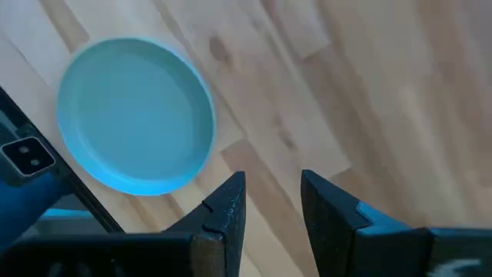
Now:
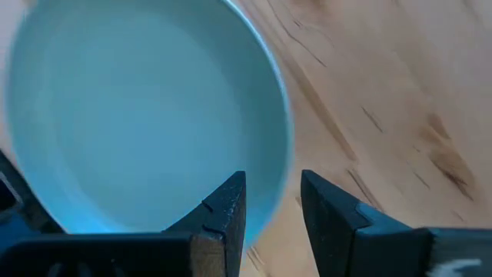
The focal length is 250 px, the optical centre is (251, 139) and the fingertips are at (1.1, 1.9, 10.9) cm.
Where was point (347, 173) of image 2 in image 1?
[243, 142]
